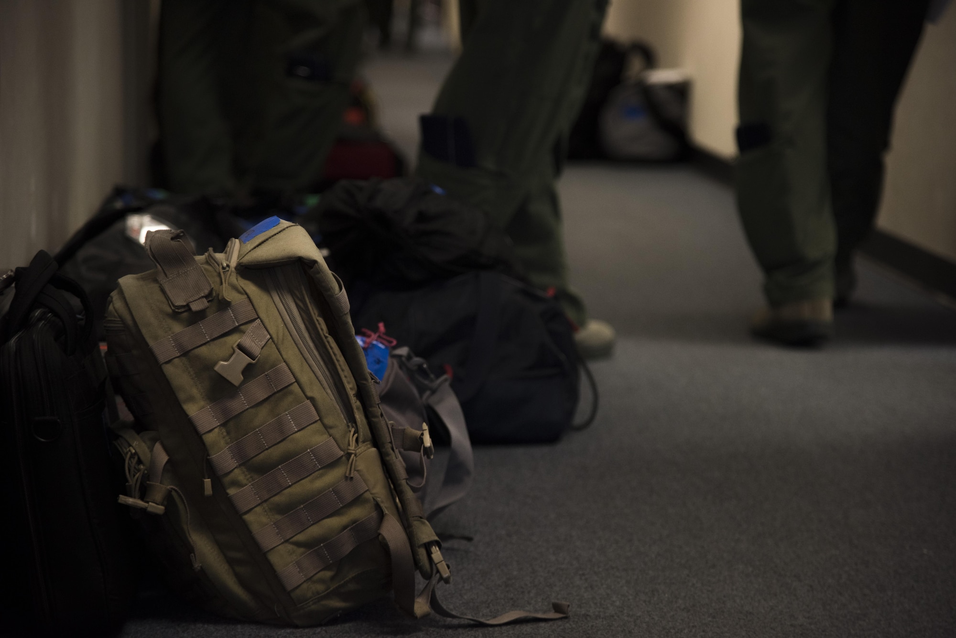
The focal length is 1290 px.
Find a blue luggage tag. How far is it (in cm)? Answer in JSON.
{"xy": [375, 350], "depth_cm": 206.0}
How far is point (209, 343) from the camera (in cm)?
175.7
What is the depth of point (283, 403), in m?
1.79
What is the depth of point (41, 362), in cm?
168.1
